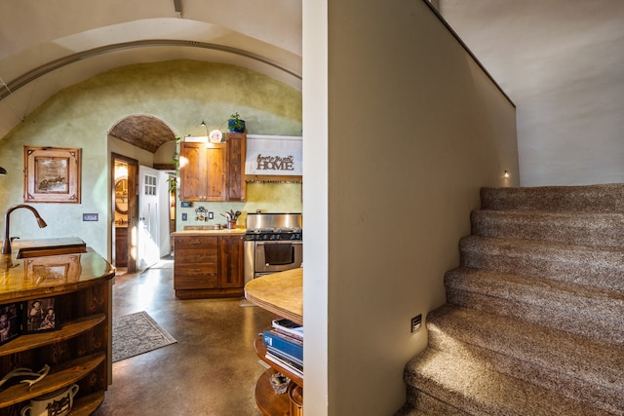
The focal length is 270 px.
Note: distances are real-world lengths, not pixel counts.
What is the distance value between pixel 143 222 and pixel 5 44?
3431 mm

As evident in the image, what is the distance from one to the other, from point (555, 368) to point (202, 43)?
541 cm

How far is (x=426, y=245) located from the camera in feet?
5.36

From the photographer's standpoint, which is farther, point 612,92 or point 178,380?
point 612,92

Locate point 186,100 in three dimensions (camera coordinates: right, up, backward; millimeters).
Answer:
(-2217, 1898, -4727)

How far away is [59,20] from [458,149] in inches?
178

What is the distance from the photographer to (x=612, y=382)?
43.0 inches

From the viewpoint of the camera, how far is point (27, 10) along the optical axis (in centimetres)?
293

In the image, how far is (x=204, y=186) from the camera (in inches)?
173

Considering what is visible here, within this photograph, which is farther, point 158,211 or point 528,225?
point 158,211

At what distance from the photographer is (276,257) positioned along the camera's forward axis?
13.4 feet

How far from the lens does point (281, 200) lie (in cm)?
491

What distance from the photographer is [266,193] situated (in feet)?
16.0

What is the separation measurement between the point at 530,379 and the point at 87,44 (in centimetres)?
613

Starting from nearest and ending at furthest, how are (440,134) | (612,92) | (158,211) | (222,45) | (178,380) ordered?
(440,134), (178,380), (612,92), (222,45), (158,211)

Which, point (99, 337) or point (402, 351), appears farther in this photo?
point (99, 337)

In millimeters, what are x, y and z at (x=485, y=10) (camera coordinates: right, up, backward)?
(2422, 2770, -3738)

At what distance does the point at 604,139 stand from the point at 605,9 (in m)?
1.52

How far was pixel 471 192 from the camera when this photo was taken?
2.31 meters

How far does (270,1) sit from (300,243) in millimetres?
3145

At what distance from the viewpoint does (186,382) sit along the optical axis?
2.12 meters

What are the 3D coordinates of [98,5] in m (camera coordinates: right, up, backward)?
(-2.44, 2.32, -3.06)

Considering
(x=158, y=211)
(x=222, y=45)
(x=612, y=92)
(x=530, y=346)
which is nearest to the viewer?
(x=530, y=346)
